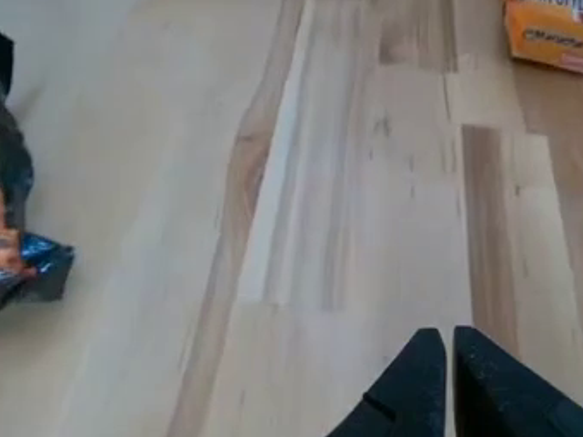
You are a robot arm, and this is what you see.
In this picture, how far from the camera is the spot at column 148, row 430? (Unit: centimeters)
17.7

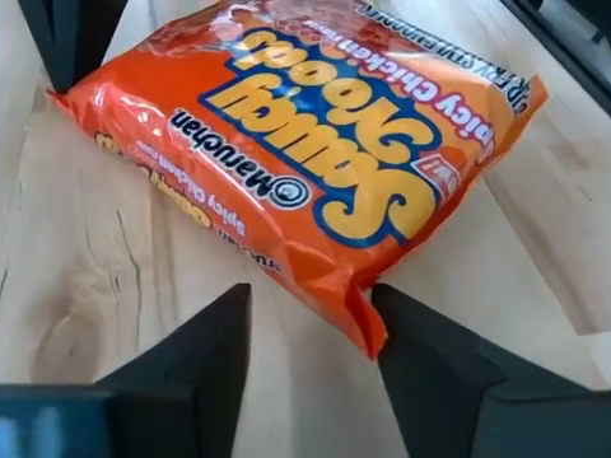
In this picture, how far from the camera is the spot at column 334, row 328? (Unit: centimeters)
12.4

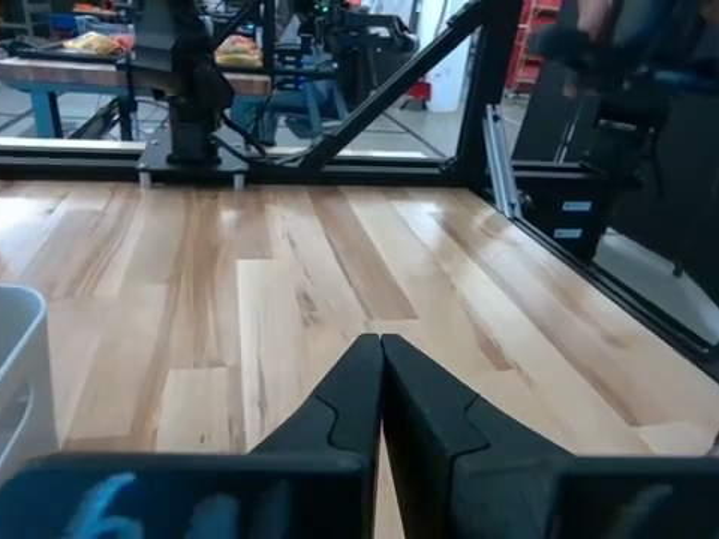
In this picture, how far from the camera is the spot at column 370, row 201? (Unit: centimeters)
59.3

